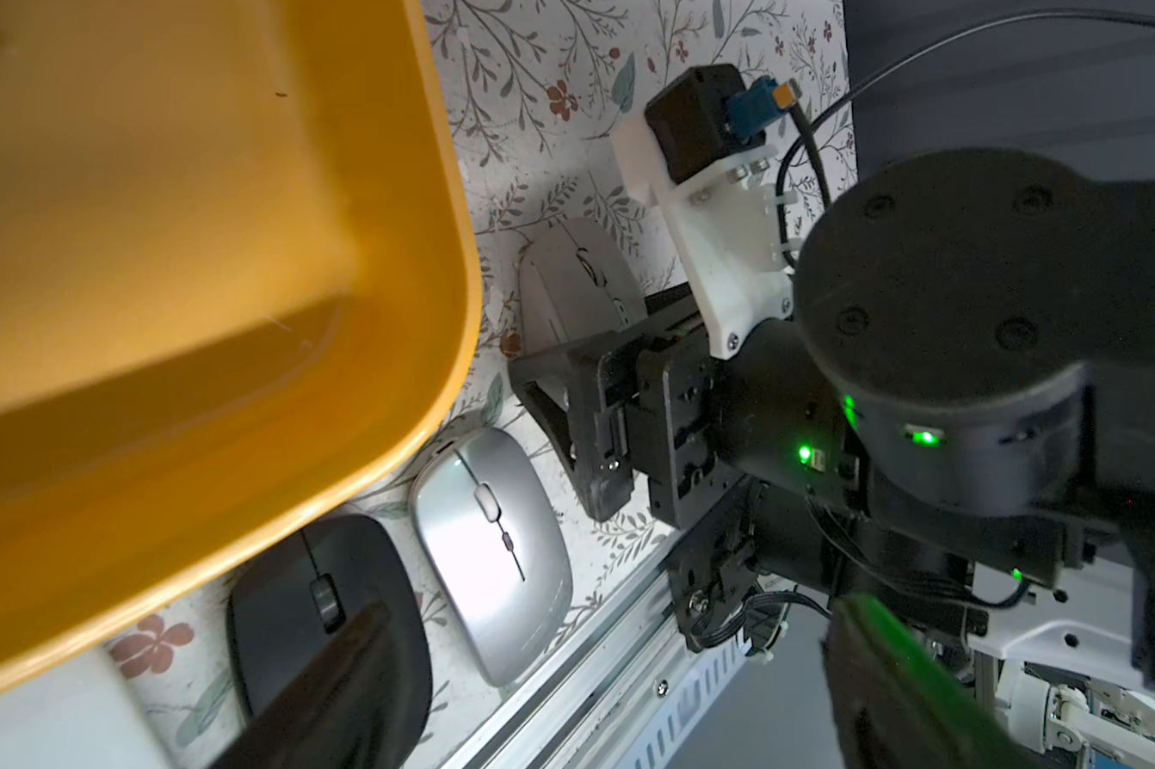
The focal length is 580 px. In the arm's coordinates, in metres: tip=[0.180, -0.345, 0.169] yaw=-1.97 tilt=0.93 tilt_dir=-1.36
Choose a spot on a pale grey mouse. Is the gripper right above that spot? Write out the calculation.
Pale grey mouse: at (483, 510)
Where the gripper would land: (286, 466)
Offset right in the picture ~ 0.066 m
Offset up in the picture ~ -0.025 m
Picture right, in the arm's axes = (cos(yaw), sin(yaw)) = (cos(-1.97), sin(-1.97)) = (-0.389, -0.921)
Picture up, in the arm's axes = (-sin(yaw), cos(yaw)) = (0.921, -0.389)
Move = offset right * picture right + offset up * picture up = 0.066 * (-0.389, -0.921) + (-0.025) * (0.921, -0.389) = (-0.049, -0.051) m
New position = tip + move = (0.180, -0.345) + (-0.049, -0.051) = (0.131, -0.396) m
Length of the move = sqrt((-0.049)**2 + (-0.051)**2) = 0.071 m
Lined up (within 0.02 m)? 0.071 >= 0.02, so no
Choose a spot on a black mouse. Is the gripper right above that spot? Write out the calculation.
Black mouse: at (333, 568)
Where the gripper would land: (286, 466)
Offset right in the picture ~ 0.008 m
Offset up in the picture ~ -0.030 m
Picture right, in the arm's axes = (cos(yaw), sin(yaw)) = (cos(-1.97), sin(-1.97)) = (-0.389, -0.921)
Picture up, in the arm's axes = (-sin(yaw), cos(yaw)) = (0.921, -0.389)
Move = offset right * picture right + offset up * picture up = 0.008 * (-0.389, -0.921) + (-0.030) * (0.921, -0.389) = (-0.031, 0.004) m
New position = tip + move = (0.180, -0.345) + (-0.031, 0.004) = (0.149, -0.341) m
Length of the move = sqrt((-0.031)**2 + 0.004**2) = 0.031 m
Lined up (within 0.02 m)? 0.031 >= 0.02, so no
